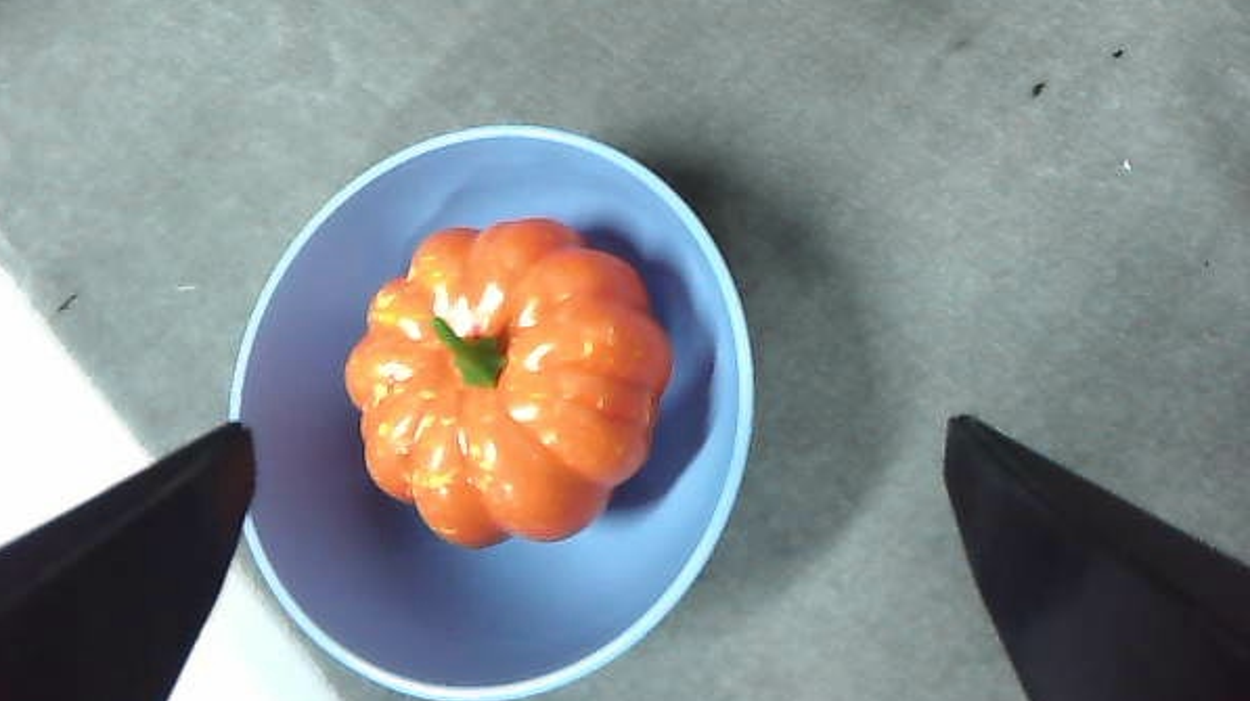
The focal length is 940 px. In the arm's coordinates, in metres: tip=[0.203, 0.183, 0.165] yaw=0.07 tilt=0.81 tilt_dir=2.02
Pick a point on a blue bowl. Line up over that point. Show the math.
Blue bowl: at (442, 622)
Going straight down, the gripper lands at: (740, 501)
Error right in the picture ≈ -0.082 m
Error up in the picture ≈ -0.025 m
Picture right, in the arm's axes = (cos(yaw), sin(yaw)) = (cos(0.07), sin(0.07)) = (0.998, 0.070)
Picture up, in the arm's axes = (-sin(yaw), cos(yaw)) = (-0.070, 0.998)
Move = error right × picture right + error up × picture up = -0.082 × (0.998, 0.070) + (-0.025) × (-0.070, 0.998) = (-0.080, -0.031) m
Goal = tip + move = (0.203, 0.183) + (-0.080, -0.031) = (0.123, 0.152) m
Length of the move = √((-0.080)² + (-0.031)²) = 0.086 m
Lined up before moving (within 0.02 m)? 0.086 ≥ 0.02, so no
